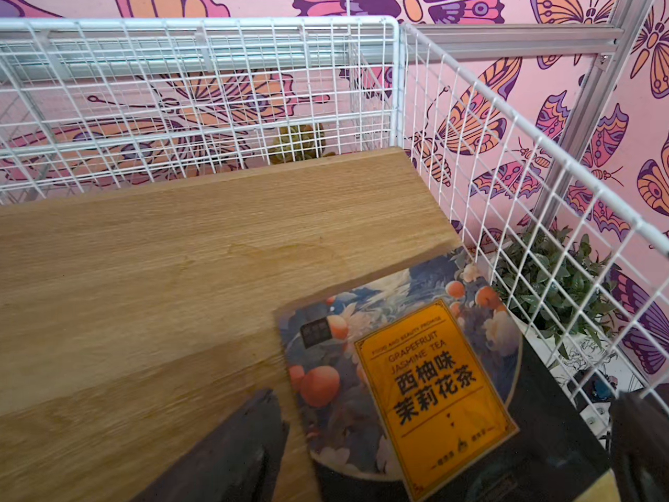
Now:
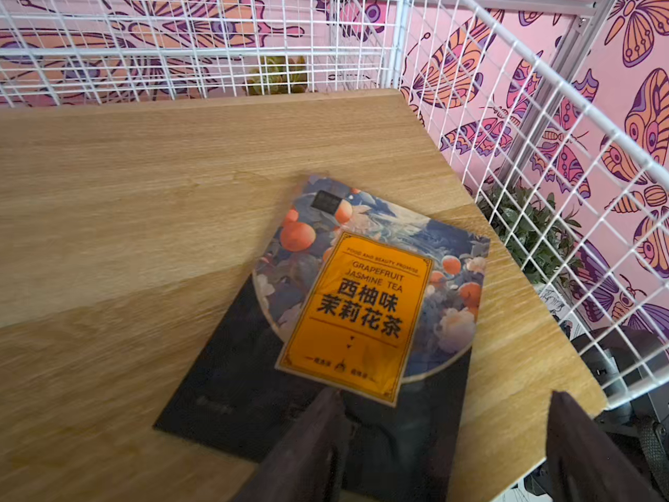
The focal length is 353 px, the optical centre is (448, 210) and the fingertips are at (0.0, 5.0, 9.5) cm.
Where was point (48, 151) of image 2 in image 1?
[65, 237]
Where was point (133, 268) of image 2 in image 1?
[118, 352]
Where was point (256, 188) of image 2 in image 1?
[249, 261]
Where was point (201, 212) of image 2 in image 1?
[191, 289]
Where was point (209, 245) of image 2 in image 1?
[194, 324]
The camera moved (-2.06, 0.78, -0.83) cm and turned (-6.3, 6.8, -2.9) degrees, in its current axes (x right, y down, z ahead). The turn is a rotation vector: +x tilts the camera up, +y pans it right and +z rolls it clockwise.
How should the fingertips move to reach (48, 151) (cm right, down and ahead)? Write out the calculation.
In image 1: (65, 237)
Lens distortion: small
Without the rotation = (65, 237) rotated by (6.3, -6.8, 2.9) degrees = (-41, 176)
Shift in x = -41 − 48 = -89 px
Pixels from centre = -41 − 448 = -489 px
Depth = (focal length × move right − pixels from centre × move ahead) / shift = (353 × (-2.06) − (-489) × (-0.83)) / (-89) = (-727.18 − 405.87) / (-89) = -1133.05 / (-89) = 12.7 cm
Right of the camera ≈ -14.5 cm
Down from the camera ≈ -2.0 cm
From the fingertips = (right, down, depth) − fingertips = (-14.5, -2.0, 12.7) − (0.0, 5.0, 9.5) = (-14.5, -7.0, 3.2) cm
Between the fingers? no
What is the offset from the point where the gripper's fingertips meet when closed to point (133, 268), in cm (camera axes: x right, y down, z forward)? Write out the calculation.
In image 1: (118, 352)
Lens distortion: small
Without the rotation = (118, 352) rotated by (6.3, -6.8, 2.9) degrees = (38, 305)
Shift in x = 38 − 133 = -95 px
Pixels from centre = 38 − 448 = -410 px
Depth = (focal length × move right − pixels from centre × move ahead) / shift = (353 × (-2.06) − (-410) × (-0.83)) / (-95) = (-727.18 − 340.3) / (-95) = -1067.48 / (-95) = 11.2 cm
Right of the camera ≈ -10.0 cm
Down from the camera ≈ 1.7 cm
From the fingertips = (right, down, depth) − fingertips = (-10.0, 1.7, 11.2) − (0.0, 5.0, 9.5) = (-10.0, -3.3, 1.7) cm
Between the fingers? no
